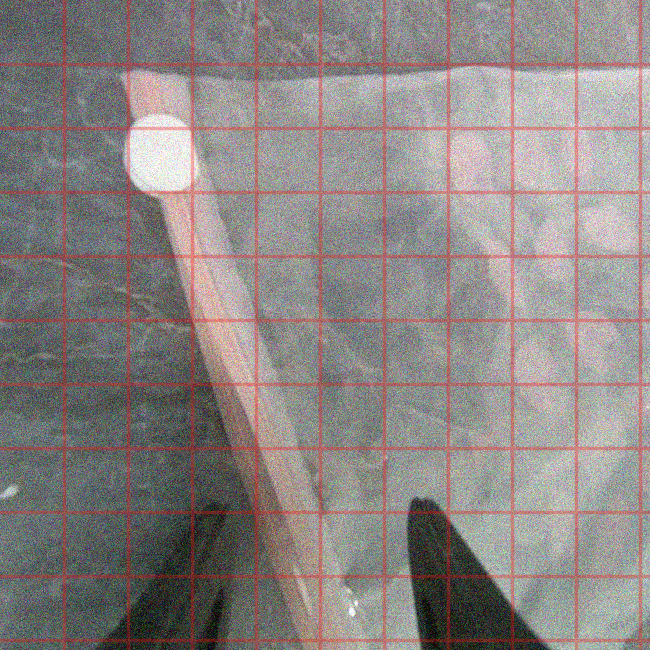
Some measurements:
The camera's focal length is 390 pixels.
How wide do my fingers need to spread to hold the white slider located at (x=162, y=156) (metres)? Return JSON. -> {"answer_m": 0.016}
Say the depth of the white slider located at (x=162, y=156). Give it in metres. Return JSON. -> {"answer_m": 0.093}
